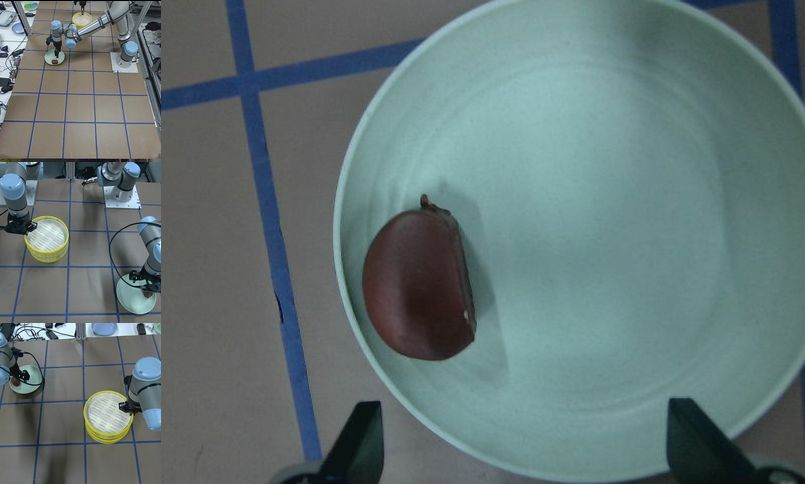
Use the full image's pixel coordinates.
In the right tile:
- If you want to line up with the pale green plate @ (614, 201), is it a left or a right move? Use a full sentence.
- For alignment with the pale green plate @ (614, 201), the direction of travel is right.
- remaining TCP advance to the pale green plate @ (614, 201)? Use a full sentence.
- The approach-axis offset between the TCP and the pale green plate @ (614, 201) is 4.7 cm.
